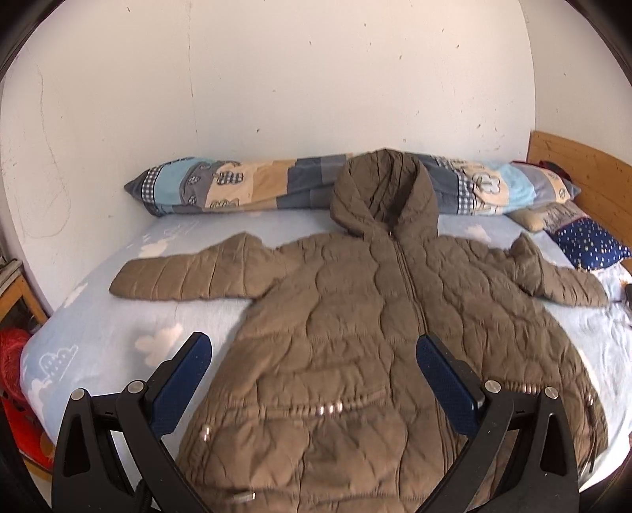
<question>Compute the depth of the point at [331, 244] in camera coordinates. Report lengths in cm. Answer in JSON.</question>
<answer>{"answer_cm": 51.8}</answer>
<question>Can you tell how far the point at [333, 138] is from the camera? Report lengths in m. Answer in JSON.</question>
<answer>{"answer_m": 1.067}</answer>
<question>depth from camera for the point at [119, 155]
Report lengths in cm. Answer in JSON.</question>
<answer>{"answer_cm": 60.3}</answer>
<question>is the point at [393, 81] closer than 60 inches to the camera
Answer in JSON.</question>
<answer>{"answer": true}</answer>
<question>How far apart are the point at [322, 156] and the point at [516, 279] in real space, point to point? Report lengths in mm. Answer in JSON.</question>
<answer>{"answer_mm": 936}</answer>
